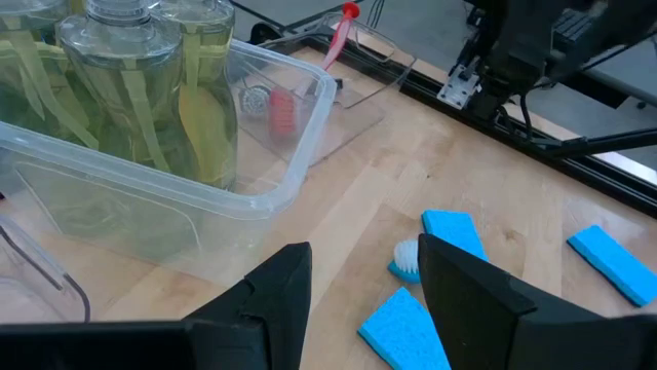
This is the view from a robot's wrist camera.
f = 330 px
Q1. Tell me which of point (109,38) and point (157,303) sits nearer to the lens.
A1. Pretty sure it's point (109,38).

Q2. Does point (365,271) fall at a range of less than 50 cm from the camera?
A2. yes

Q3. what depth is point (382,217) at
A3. The camera is 40.5 cm from point (382,217).

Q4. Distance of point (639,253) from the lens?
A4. 47.0 cm.

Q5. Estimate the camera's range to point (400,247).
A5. It's 34.2 cm away.

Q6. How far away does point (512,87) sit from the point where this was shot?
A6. Its depth is about 55.1 cm.

